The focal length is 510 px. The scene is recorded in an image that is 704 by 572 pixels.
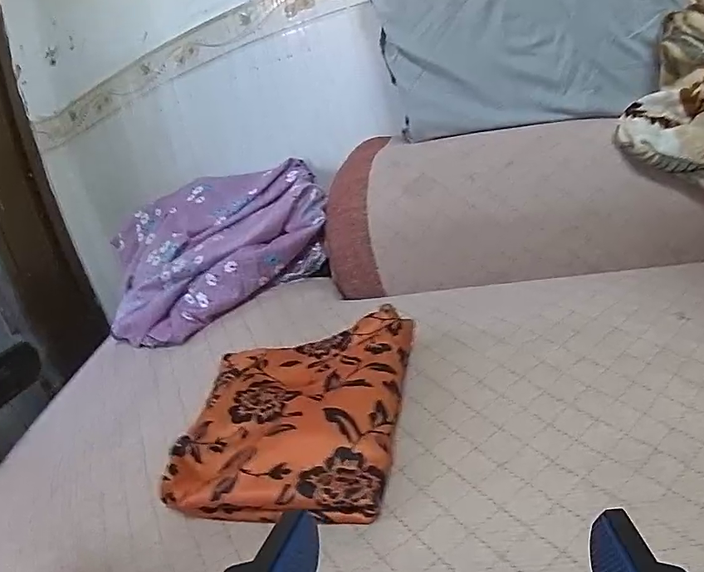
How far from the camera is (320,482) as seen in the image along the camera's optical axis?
16.29 inches

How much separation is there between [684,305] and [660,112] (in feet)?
1.072

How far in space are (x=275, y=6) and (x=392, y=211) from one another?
58.1 cm

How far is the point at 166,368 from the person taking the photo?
810 millimetres

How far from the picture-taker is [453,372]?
1.880ft

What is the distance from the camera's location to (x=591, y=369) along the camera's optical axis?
502 mm

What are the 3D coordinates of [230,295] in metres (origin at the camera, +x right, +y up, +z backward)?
(-0.213, -0.011, -0.887)

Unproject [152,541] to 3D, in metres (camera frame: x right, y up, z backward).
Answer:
(-0.215, -0.244, -0.449)

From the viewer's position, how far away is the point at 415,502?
1.351 ft

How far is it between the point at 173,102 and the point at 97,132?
0.917 feet

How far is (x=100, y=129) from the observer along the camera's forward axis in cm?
124.7

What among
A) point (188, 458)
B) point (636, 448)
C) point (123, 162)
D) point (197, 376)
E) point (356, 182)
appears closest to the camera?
point (636, 448)

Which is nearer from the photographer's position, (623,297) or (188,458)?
(188,458)

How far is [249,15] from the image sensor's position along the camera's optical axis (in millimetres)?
1022

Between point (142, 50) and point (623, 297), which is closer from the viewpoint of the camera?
point (623, 297)

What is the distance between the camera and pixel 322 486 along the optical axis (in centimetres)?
41.1

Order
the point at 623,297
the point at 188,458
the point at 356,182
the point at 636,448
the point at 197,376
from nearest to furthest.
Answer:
1. the point at 636,448
2. the point at 188,458
3. the point at 623,297
4. the point at 197,376
5. the point at 356,182

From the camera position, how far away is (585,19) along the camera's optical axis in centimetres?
74.3

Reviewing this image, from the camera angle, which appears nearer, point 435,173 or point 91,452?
point 91,452

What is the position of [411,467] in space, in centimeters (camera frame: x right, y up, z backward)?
(5.3, -16.7, -45.2)

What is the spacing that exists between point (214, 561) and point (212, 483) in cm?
7.3

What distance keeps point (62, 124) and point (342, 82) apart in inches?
33.53

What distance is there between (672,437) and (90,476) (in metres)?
0.688
